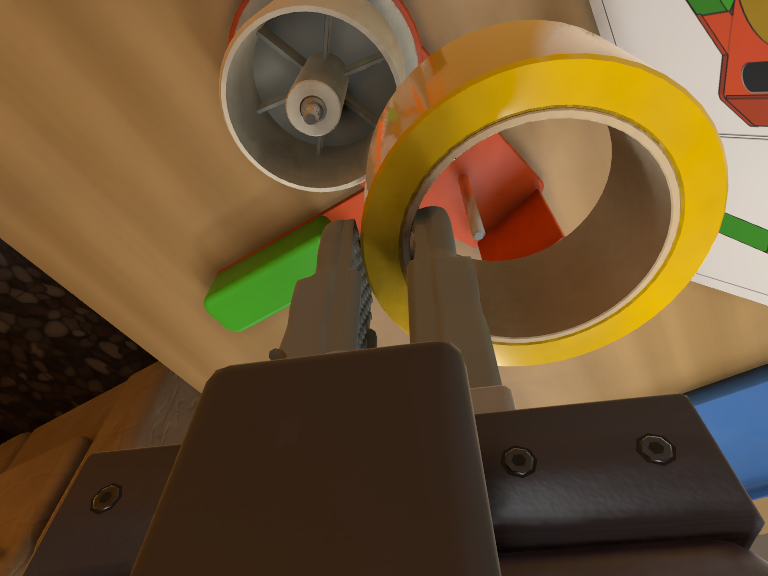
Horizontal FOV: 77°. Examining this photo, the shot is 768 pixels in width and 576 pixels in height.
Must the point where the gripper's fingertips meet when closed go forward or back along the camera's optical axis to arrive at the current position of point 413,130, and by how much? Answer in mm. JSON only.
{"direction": "back", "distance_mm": 33}

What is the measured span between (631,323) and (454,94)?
0.099 metres

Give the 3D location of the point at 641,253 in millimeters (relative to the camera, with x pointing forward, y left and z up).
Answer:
(156, -83, 11)

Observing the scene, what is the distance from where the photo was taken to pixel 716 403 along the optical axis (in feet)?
1.244

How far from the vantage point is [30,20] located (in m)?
0.223

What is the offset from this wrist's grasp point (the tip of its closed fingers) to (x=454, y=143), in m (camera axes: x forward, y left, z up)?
(-0.031, -0.016, 0.025)

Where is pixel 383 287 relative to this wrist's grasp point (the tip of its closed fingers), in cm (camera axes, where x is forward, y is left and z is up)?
(-0.2, 0.2, -1.2)

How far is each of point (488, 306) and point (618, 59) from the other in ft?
0.301

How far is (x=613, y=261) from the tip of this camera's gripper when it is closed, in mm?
78

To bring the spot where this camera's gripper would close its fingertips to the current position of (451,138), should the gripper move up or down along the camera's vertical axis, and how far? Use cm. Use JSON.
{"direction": "up", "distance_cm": 2.7}

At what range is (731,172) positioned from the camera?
21.8cm

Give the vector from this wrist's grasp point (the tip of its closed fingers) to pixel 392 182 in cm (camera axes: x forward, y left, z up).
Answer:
(-2.4, 0.0, 1.7)

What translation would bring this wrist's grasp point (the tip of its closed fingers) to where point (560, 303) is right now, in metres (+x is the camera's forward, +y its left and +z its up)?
(0.019, -0.062, -0.018)

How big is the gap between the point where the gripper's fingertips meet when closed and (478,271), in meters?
0.055

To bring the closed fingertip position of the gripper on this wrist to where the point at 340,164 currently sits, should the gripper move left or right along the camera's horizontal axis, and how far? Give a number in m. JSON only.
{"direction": "left", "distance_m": 0.023}

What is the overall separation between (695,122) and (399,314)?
98 millimetres

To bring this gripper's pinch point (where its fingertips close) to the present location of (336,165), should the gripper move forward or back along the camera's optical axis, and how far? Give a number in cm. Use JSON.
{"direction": "forward", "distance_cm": 7.3}

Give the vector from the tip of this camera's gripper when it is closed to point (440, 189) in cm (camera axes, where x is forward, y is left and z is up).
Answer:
(11.0, -2.9, 4.2)

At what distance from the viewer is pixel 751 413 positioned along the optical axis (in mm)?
386

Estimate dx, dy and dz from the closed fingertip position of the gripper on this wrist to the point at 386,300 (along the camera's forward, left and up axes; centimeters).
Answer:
(0.1, 0.1, -1.6)
